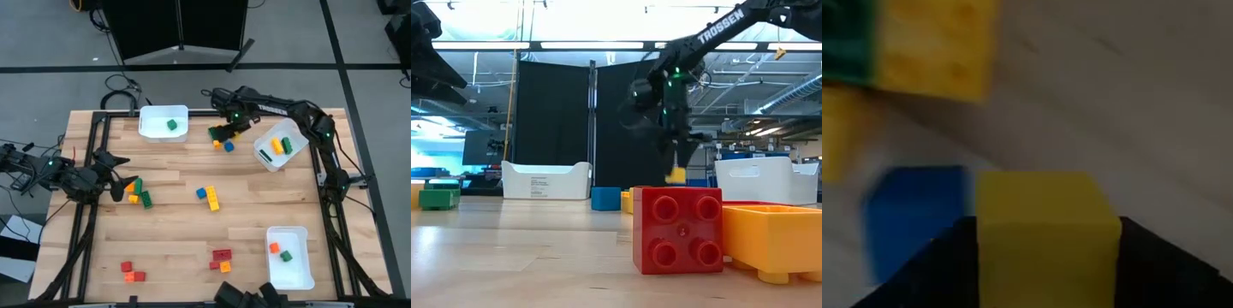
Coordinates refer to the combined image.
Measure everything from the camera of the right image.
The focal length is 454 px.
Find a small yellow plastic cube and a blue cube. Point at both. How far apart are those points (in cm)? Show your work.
Small yellow plastic cube: pixel (1042, 251), depth ≈ 9.6 cm
Blue cube: pixel (911, 218), depth ≈ 13.2 cm
Difference across the image ≈ 3.5 cm
Depth difference = 13.2 − 9.6 = 3.6 cm
Distance = √(difference across the image² + depth difference²) = √(3.5² + 3.6²) = 5.0 cm
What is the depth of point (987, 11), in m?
0.122
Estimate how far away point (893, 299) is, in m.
0.066
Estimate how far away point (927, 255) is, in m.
0.082
